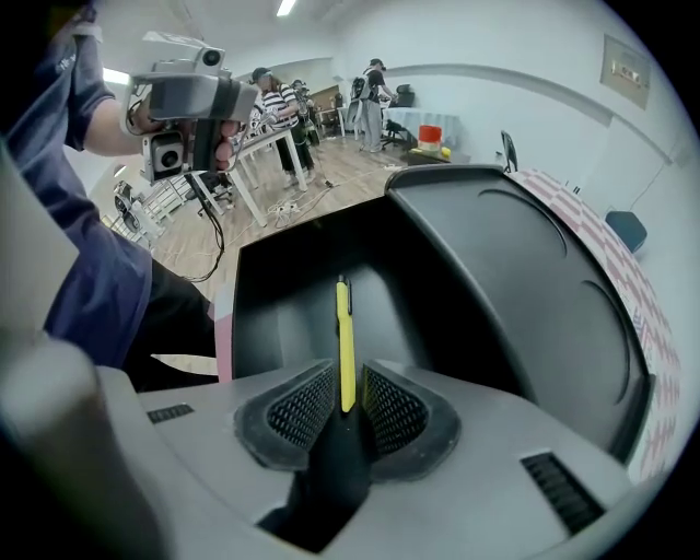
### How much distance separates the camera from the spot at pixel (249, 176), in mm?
Its depth is about 2228 millimetres.

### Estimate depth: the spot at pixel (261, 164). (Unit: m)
Close to 3.114 metres.

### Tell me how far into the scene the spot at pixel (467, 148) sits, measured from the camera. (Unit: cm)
The spot at pixel (467, 148) sits about 173.7 centimetres away.

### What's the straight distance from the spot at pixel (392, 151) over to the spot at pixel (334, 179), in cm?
Close to 145.3 centimetres.

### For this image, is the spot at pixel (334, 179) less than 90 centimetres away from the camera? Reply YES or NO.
NO.

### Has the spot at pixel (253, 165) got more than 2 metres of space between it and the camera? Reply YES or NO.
YES.

